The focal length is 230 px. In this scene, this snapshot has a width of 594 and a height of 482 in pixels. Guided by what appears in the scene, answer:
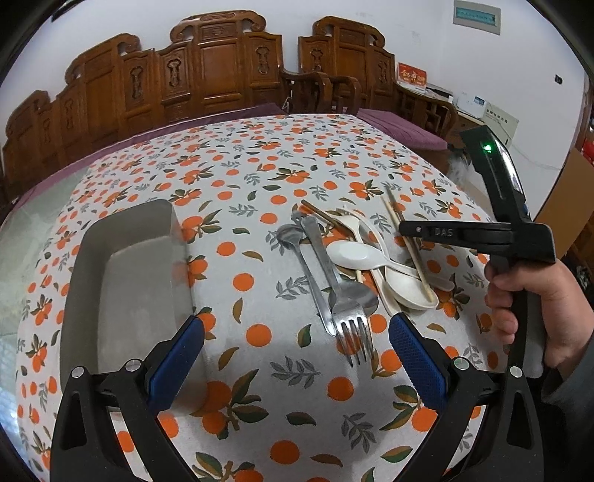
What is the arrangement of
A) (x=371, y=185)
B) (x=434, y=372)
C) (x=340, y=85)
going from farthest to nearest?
(x=340, y=85)
(x=371, y=185)
(x=434, y=372)

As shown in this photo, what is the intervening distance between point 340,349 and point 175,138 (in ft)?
1.953

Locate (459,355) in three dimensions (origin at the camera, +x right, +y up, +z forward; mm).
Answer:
(161, -102, 167)

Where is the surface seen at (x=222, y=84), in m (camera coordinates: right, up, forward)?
(-0.394, 0.891, 0.921)

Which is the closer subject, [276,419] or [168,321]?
[276,419]

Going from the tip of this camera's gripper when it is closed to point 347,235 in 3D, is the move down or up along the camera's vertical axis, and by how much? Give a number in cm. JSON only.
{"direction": "up", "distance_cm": 5.5}

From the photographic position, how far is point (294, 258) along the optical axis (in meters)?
0.239

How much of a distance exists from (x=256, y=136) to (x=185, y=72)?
907mm

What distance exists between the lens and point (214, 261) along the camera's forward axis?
230 mm

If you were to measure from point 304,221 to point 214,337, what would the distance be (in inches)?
6.45

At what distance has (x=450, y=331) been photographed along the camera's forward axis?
18.5 cm

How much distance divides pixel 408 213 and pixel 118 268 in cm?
39.6

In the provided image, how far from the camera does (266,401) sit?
0.145 meters

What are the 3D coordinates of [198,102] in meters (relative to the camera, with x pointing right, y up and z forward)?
(-0.516, 0.791, 0.929)

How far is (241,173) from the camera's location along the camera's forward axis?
351 millimetres

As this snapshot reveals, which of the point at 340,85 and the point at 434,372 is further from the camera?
the point at 340,85

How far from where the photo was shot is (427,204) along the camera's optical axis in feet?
1.083

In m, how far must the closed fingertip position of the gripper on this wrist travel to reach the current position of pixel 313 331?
0.067

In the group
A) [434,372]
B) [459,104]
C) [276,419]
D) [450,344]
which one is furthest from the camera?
[459,104]

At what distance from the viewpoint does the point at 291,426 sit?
13.3 centimetres

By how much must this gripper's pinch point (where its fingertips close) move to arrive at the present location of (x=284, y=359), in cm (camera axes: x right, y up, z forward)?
(-0.9, -5.1, 3.9)

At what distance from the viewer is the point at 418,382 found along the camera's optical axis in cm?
7.6

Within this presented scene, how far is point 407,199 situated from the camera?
33.1 cm

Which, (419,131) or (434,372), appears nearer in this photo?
(434,372)

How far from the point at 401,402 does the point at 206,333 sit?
0.581 ft

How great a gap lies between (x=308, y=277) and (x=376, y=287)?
2.76 inches

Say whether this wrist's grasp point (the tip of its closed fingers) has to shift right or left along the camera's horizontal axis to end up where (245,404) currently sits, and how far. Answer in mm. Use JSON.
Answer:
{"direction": "left", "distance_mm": 38}
